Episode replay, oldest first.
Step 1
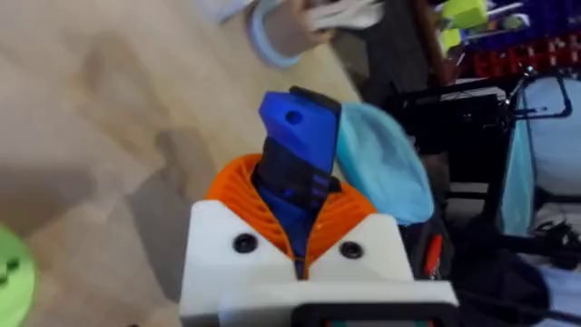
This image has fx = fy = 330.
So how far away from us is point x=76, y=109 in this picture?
Its depth is about 23.2 cm.
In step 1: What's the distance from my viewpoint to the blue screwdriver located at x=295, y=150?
15.5 cm from the camera.
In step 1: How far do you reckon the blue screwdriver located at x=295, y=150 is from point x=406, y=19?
That's roughly 308.9 cm.
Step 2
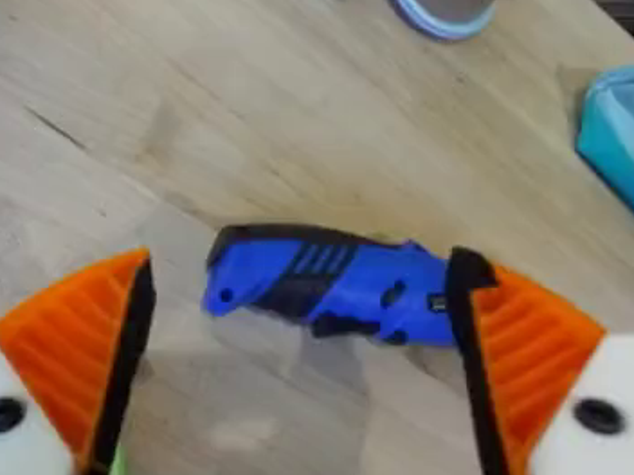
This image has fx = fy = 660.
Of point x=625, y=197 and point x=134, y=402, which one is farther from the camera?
My answer is point x=625, y=197.
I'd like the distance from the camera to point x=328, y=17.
It's 38.9 cm away.
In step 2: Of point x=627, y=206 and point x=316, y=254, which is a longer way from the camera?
Point x=627, y=206 is more distant.
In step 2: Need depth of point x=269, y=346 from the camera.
I'd say 33.2 cm.
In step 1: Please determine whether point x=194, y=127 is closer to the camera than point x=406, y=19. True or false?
true
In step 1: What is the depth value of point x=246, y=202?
It's roughly 15.0 cm from the lens.
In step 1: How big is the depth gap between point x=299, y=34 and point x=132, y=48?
It's 7.9 cm farther away.
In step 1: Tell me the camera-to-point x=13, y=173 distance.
Approximately 20.2 cm.
